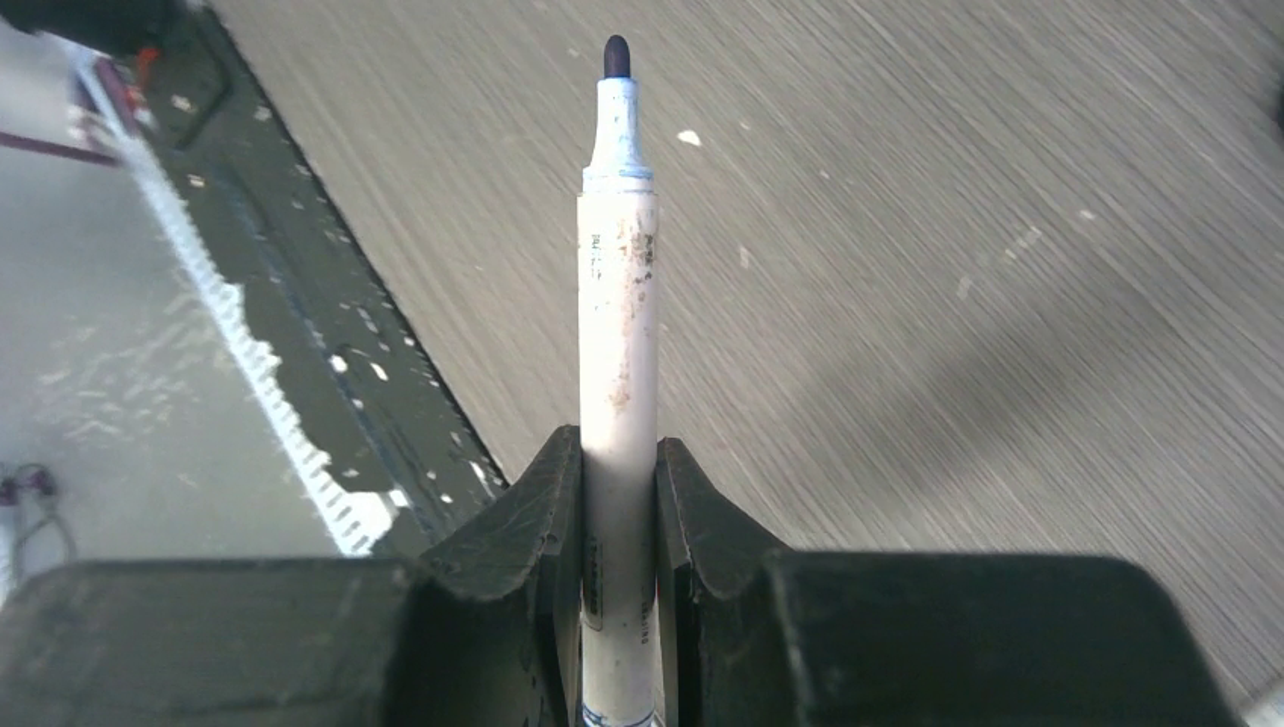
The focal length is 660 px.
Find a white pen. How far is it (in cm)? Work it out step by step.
Location: (617, 200)
Edge pixels: (580, 381), (656, 381)
Apparent span = 656 − 580 = 76 px
Actual span ≈ 1.4 cm
Distance = focal length × actual span ÷ apparent span = 660 × 1.4 ÷ 76 = 12.2 cm
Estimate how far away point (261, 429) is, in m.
0.437
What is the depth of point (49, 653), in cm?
3.1
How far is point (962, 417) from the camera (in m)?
0.275
